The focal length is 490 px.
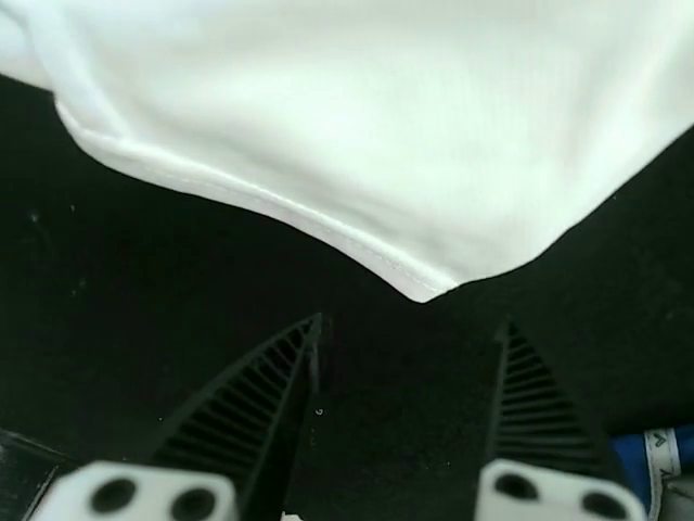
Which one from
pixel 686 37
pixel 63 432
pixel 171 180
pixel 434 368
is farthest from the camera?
pixel 63 432

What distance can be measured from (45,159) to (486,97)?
0.131 meters

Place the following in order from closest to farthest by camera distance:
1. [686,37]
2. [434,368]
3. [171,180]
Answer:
[686,37] → [171,180] → [434,368]

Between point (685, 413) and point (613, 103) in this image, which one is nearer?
point (613, 103)

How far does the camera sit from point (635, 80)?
12.1 cm

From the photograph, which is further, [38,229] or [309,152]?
[38,229]

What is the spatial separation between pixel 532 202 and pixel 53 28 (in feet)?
0.450

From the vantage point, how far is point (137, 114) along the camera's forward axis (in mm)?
139

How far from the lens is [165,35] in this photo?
0.125m

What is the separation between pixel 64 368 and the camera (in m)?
0.213

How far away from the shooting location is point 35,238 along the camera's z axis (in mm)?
171

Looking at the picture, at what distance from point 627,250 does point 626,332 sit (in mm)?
36

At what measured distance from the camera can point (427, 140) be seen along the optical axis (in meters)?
0.136

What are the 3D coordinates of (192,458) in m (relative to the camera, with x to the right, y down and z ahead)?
(-0.025, 0.034, 0.084)

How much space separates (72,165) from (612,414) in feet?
0.705

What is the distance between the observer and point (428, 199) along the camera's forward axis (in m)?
0.145

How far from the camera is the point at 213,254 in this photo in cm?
16.8

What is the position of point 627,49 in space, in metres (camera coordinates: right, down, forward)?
(0.068, -0.049, 0.117)

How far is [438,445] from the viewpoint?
0.219 meters

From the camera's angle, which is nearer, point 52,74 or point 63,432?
point 52,74

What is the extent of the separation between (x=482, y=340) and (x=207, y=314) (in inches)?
4.01

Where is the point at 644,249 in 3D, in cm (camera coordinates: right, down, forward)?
(9.1, -0.2, 15.0)

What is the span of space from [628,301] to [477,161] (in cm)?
7.3
